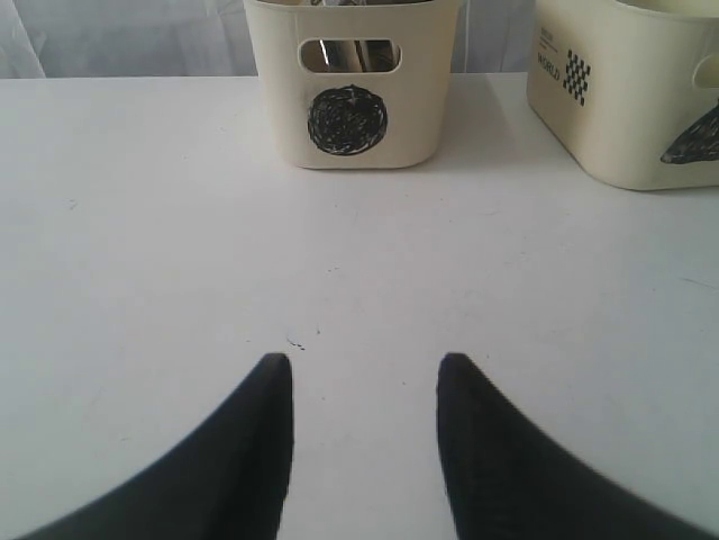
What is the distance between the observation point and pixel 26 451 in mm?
278

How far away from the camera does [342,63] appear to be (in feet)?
1.467

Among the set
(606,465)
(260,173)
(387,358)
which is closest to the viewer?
(606,465)

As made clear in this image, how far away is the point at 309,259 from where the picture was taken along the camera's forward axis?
0.400m

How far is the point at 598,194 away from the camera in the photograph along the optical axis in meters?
0.463

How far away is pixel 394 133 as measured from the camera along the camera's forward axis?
47.1cm

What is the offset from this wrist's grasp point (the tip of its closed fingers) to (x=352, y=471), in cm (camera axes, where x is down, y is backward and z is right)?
(7.7, -14.7, -0.5)

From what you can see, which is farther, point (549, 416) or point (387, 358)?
point (387, 358)

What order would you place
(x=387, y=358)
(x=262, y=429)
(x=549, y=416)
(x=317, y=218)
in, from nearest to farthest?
(x=262, y=429) < (x=549, y=416) < (x=387, y=358) < (x=317, y=218)

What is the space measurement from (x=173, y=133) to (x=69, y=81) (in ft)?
0.724

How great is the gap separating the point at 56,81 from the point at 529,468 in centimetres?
76.9

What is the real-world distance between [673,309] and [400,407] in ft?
0.629

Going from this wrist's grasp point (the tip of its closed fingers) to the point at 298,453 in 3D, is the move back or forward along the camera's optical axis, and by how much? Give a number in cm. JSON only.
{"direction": "forward", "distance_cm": 15.5}

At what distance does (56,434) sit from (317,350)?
14.1 cm

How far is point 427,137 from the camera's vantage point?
490 mm

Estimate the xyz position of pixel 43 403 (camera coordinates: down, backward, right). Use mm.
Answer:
(85, -302, -170)

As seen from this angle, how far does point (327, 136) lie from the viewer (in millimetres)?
472

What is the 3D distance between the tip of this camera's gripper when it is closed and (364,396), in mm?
188

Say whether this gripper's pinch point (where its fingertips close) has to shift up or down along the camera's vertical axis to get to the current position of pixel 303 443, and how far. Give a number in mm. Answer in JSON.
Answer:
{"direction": "down", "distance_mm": 68}

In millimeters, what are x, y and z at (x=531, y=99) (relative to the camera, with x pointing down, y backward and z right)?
(-155, -594, 185)

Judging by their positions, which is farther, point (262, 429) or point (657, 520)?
point (262, 429)

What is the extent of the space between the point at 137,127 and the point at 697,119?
51.2 cm

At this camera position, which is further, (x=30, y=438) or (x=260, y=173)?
(x=260, y=173)

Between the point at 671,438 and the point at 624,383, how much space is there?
0.118 feet

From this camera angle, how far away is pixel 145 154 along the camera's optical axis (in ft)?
1.764

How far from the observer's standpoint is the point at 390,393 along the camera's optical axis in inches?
11.93

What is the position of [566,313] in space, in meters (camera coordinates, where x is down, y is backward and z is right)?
(0.043, -0.351, 0.132)
